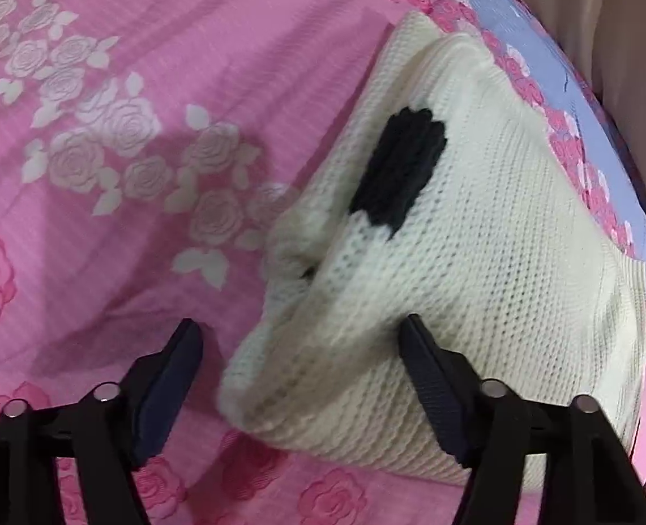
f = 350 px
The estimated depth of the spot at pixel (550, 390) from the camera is 14 cm.
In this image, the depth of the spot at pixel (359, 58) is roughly 17 cm.
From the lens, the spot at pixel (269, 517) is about 12 cm away.
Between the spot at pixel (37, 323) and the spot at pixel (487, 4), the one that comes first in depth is the spot at pixel (37, 323).
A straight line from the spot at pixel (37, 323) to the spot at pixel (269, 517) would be 12 cm long.
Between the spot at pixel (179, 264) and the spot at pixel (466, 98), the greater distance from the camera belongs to the spot at pixel (466, 98).
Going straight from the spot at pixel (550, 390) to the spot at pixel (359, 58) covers 21 cm.
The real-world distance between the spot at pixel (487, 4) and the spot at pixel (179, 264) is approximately 40 cm.
